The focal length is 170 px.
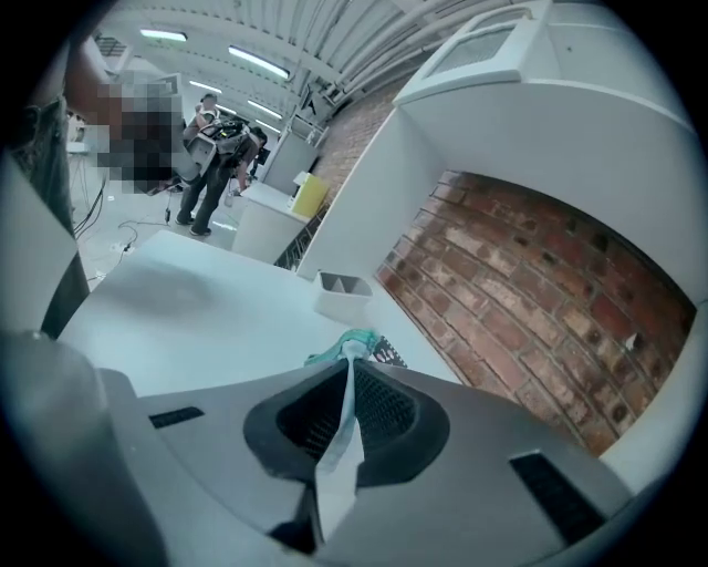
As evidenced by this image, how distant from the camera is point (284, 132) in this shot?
1725mm

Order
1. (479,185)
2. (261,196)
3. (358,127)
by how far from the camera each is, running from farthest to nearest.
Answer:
(358,127) → (261,196) → (479,185)

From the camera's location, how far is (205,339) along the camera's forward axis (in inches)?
6.65

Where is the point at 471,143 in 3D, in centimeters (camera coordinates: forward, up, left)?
(25.8, 30.0, -26.1)

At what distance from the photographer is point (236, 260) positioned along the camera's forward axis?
33.6 cm

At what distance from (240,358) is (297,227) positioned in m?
1.15

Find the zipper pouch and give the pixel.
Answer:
(345,344)

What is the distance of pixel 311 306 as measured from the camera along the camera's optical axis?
0.36 meters

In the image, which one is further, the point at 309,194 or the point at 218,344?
the point at 309,194

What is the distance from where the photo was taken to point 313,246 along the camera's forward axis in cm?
41.9

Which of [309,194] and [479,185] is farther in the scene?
[309,194]

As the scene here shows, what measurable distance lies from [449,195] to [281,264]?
1.02m

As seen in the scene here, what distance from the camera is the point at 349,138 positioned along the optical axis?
1.41m

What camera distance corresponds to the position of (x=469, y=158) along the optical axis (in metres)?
0.31

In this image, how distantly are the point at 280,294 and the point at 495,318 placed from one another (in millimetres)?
482

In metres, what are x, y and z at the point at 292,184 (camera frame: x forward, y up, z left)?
(2.054, 1.324, 0.840)

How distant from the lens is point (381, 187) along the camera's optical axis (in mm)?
392

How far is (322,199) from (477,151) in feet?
4.15
